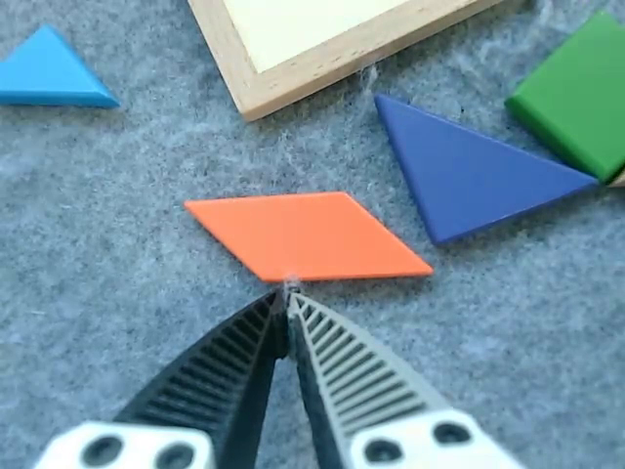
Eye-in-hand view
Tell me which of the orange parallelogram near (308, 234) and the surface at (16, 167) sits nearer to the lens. the orange parallelogram near (308, 234)
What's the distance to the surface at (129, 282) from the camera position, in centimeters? 13.9 cm
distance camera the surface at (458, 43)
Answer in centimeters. 13.4 cm
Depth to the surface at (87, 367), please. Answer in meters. 0.139 m
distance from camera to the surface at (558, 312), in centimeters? 12.6 cm
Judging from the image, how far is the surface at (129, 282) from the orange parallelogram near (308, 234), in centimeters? 6.0 cm
